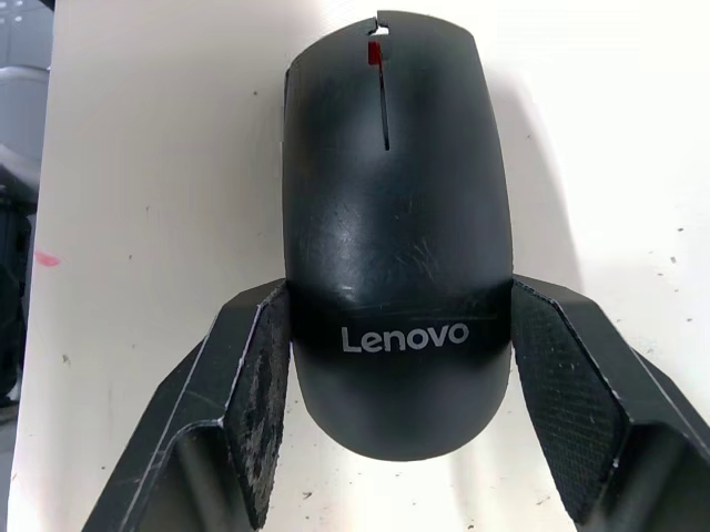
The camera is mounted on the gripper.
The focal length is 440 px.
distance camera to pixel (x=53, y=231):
139mm
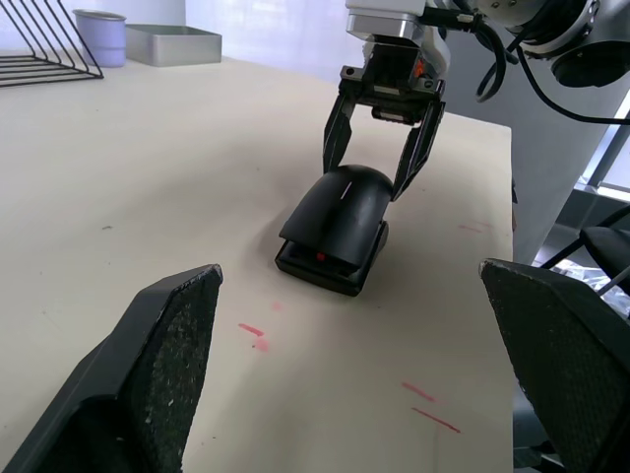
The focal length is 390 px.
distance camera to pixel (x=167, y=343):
68mm
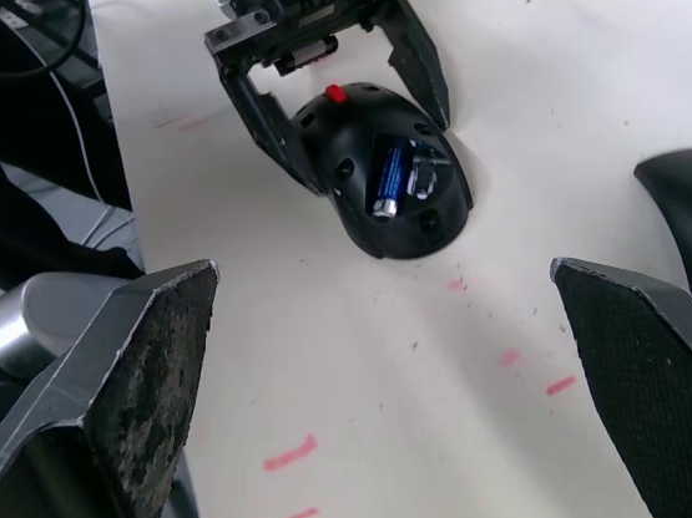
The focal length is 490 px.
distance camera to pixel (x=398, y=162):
211mm
